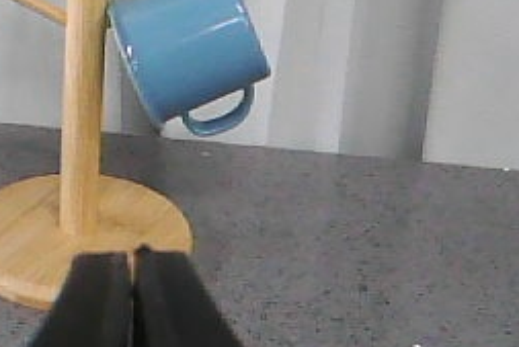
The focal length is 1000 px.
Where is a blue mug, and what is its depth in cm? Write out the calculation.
Location: (185, 37)
Endpoints: (132, 80), (254, 31)
Span in pixels = sqrt((254 - 132)^2 + (80 - 31)^2) = 131 px
Actual span ≈ 6.6 cm
Depth = focal length * actual span / span in pixels = 1000 * 6.6 / 131 = 50.4 cm
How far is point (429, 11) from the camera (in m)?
0.671
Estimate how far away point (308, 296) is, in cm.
54.6
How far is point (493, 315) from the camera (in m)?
0.538
